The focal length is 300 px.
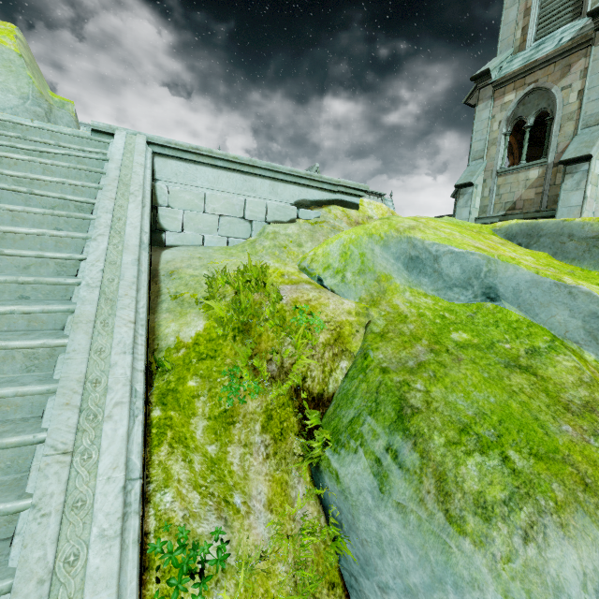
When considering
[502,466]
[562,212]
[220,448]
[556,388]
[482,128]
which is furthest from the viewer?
[482,128]

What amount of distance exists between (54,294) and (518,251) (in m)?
7.98

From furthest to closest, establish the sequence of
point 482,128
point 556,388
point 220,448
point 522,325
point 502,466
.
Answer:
1. point 482,128
2. point 522,325
3. point 556,388
4. point 220,448
5. point 502,466

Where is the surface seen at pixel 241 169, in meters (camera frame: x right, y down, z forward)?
(-1.26, -2.84, 6.57)

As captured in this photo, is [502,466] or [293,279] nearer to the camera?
[502,466]

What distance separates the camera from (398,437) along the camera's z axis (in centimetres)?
298

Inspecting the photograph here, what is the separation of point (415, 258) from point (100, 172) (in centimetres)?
525

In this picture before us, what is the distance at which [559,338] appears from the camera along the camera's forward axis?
424 centimetres

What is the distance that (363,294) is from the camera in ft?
16.0

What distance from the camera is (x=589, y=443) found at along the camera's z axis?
2863mm

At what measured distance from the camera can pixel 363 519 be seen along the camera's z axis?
2.85 metres

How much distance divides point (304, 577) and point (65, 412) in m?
2.47

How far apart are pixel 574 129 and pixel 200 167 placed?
13.4 m

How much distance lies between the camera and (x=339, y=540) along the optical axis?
9.74ft

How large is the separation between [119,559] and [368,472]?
6.89 ft

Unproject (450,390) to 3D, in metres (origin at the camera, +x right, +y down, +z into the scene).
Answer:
(1.67, 1.01, 3.32)

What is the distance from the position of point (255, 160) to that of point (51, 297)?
4927 millimetres

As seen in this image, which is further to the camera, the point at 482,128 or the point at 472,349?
the point at 482,128

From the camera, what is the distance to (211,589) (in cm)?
230

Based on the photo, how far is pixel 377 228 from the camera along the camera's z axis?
5.59 metres

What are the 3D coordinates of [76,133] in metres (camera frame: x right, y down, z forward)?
(-3.83, -2.85, 5.14)

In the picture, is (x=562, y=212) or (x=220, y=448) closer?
(x=220, y=448)

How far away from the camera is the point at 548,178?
11547mm
